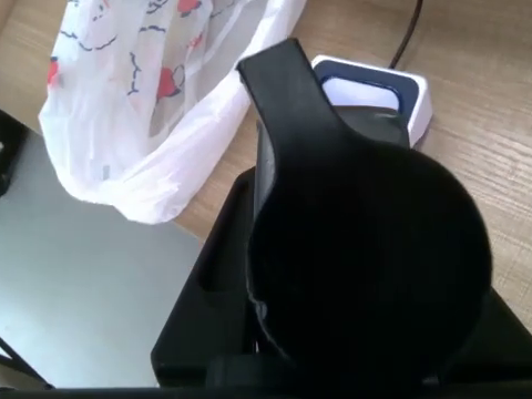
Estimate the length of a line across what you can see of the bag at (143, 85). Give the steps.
Actual size ~ 17.4 cm
Edges: (52, 57), (242, 117)
Size in the image = sqrt((242 - 52)**2 + (117 - 57)**2) = 199 px
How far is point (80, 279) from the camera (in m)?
1.339
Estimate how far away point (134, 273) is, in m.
1.264
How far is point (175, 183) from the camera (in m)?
0.360
